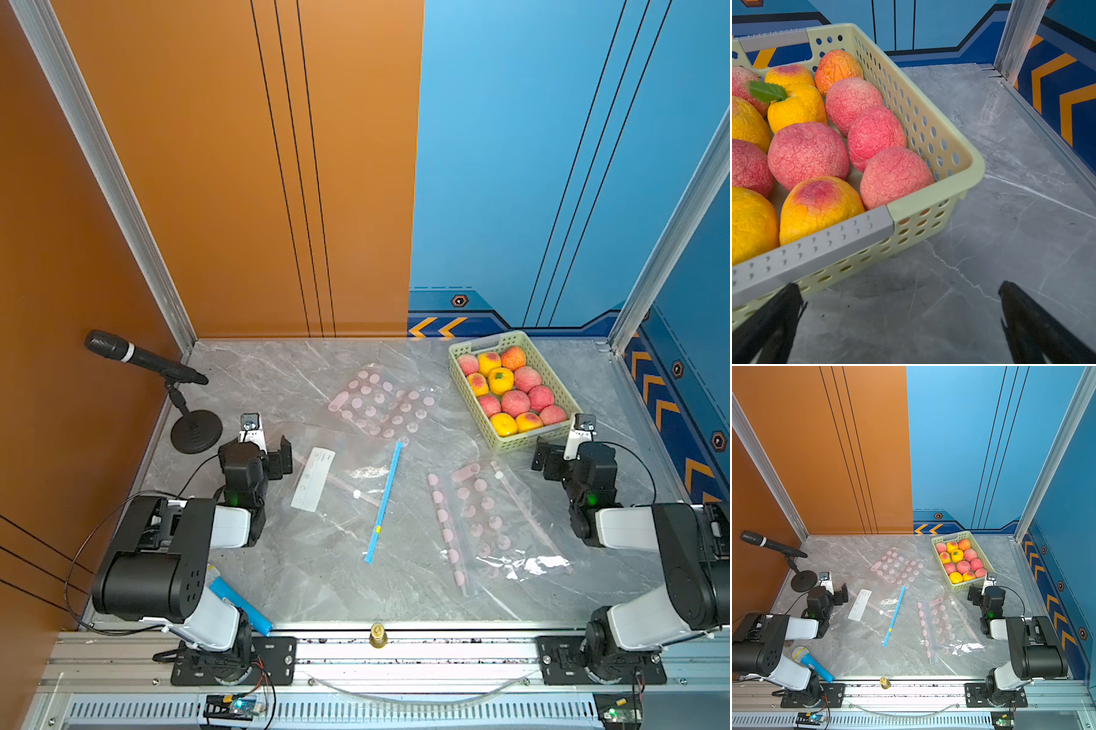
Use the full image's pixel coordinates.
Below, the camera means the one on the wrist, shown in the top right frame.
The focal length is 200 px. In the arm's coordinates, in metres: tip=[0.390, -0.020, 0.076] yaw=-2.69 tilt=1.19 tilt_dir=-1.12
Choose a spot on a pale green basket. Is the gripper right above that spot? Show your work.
Pale green basket: pixel (798, 248)
Going straight down, the gripper lands at: (901, 320)
Error right in the image ~ -0.045 m
Error up in the image ~ 0.012 m
Image right, in the arm's axes = (cos(yaw), sin(yaw)) = (cos(-2.69), sin(-2.69)) = (-0.900, -0.436)
Image up, in the arm's axes = (-sin(yaw), cos(yaw)) = (0.436, -0.900)
Move = error right * image right + error up * image up = -0.045 * (-0.900, -0.436) + 0.012 * (0.436, -0.900) = (0.046, 0.009) m
Target = tip + move = (0.390, -0.020) + (0.046, 0.009) = (0.436, -0.011) m
Distance to move = sqrt(0.046**2 + 0.009**2) = 0.047 m
Lined up (within 0.02 m)? 0.047 >= 0.02, so no
